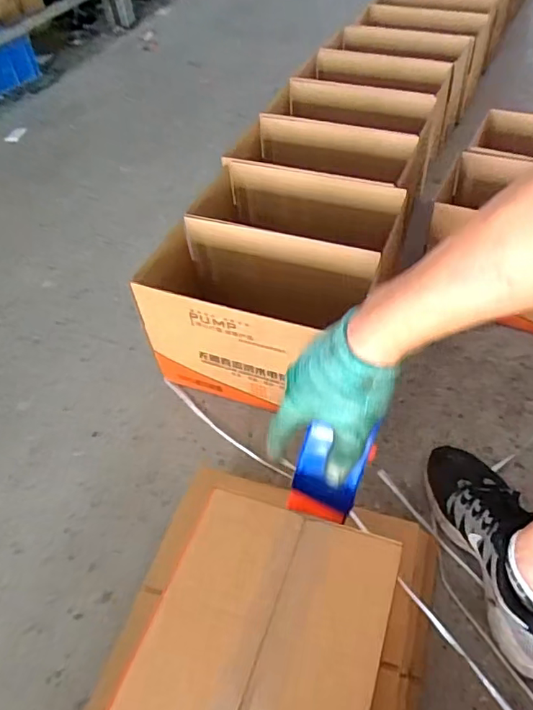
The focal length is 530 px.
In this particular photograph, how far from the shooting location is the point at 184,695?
377 millimetres

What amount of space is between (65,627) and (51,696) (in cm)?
7.5

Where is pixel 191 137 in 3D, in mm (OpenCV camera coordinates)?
(-200, -587, 1439)

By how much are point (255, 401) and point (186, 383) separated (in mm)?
125

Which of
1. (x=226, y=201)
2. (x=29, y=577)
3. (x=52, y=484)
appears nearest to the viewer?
(x=29, y=577)

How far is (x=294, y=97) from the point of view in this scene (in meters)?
1.18

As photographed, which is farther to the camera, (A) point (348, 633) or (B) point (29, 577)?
(B) point (29, 577)

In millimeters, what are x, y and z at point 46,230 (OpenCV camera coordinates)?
(-499, -283, 1225)

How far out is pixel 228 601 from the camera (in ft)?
1.37

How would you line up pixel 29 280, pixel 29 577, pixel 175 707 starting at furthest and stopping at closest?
pixel 29 280, pixel 29 577, pixel 175 707

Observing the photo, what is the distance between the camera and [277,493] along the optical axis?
0.70 m

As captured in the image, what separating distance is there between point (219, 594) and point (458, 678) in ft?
1.20

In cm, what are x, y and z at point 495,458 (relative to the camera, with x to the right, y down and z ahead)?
(34.4, 15.6, 79.7)

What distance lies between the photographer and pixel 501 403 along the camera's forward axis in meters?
0.85

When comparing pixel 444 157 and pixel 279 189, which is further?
pixel 444 157

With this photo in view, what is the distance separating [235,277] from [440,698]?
2.162 ft

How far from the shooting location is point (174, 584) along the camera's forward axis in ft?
1.41

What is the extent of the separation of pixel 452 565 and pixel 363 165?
2.404 feet

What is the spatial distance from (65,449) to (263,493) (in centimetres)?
36.2

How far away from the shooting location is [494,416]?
2.756 ft

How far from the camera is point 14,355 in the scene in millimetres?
1000

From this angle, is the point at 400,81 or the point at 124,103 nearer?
the point at 400,81

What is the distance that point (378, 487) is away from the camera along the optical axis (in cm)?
77.7
